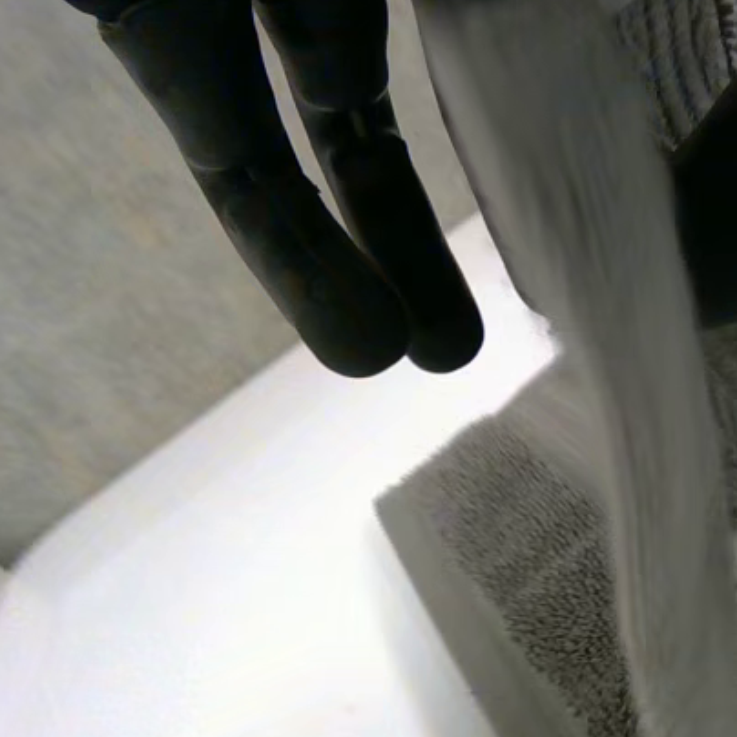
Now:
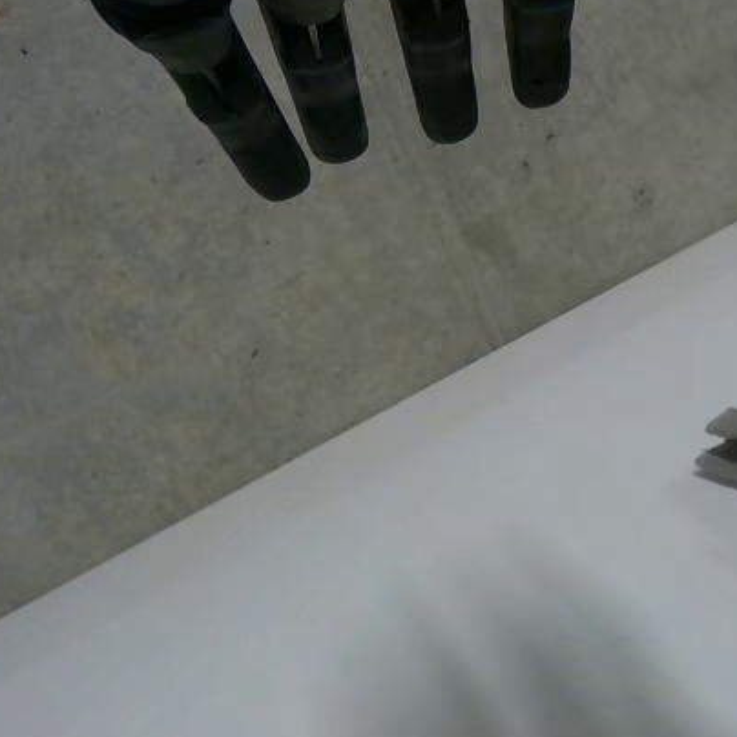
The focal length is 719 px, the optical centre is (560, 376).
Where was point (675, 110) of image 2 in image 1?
out of view
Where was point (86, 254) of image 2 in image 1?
[99, 117]
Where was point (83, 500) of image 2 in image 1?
[152, 371]
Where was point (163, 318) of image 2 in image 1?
[191, 178]
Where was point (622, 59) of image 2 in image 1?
out of view
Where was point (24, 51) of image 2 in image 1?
out of view
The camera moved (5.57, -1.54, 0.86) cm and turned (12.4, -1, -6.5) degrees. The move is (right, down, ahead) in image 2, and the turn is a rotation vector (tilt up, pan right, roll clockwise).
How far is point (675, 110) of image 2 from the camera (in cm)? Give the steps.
In image 1: out of view, so can't triangulate
Depth: about 77.6 cm
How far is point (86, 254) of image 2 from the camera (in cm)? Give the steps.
In image 1: (99, 117)
Lens distortion: small
With the camera's turn undone = (99, 117) rotated by (-12.4, 1, 6.5) degrees = (164, 238)
Parallax in x = 164 - 86 = 78 px
Pixels from centre = 164 - 560 = -396 px
Depth = (focal length * move right - pixels from centre * move ahead) / parallax = (719 * 5.57 - (-396) * 0.86) / 78 = (4004.83 - (-340.56)) / 78 = 4345.39 / 78 = 55.7 cm
